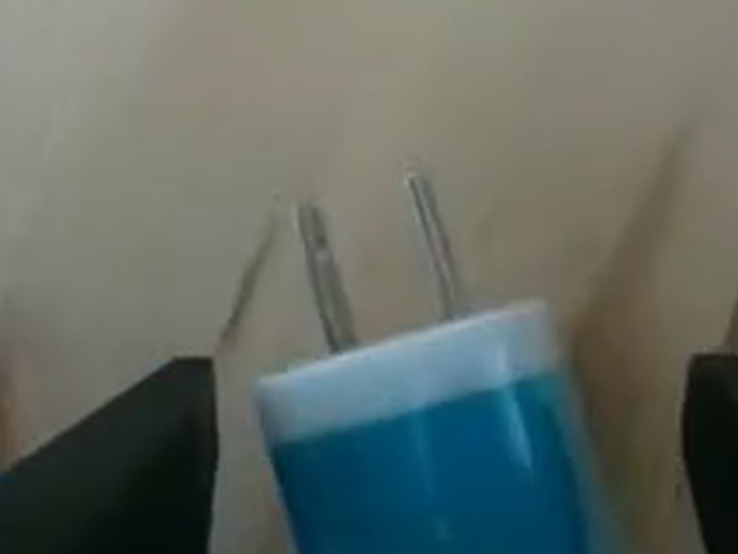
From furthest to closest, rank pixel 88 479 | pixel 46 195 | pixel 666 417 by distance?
1. pixel 46 195
2. pixel 666 417
3. pixel 88 479

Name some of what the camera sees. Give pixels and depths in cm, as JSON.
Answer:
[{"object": "small blue charger plug", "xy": [445, 524], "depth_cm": 10.1}]

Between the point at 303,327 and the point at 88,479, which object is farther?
the point at 303,327

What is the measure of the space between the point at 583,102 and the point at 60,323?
0.235 feet

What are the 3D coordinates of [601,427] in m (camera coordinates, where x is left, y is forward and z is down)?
(-0.026, 0.127, 0.017)

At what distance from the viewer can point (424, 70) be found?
133 mm

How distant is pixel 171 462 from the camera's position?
0.09 metres

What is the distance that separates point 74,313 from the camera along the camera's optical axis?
0.14 meters

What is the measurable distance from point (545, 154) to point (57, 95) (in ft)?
0.21

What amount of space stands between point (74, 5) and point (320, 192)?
0.141 ft

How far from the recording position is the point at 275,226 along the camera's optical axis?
0.14m

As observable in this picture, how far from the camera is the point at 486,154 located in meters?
0.13

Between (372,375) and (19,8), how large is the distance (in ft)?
0.26

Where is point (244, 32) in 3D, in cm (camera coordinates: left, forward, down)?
(1.6, 13.9, -3.1)

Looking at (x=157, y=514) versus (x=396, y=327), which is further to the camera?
(x=396, y=327)

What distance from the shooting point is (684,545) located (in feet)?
0.41

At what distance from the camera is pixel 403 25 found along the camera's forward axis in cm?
13.4

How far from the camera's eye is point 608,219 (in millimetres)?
127
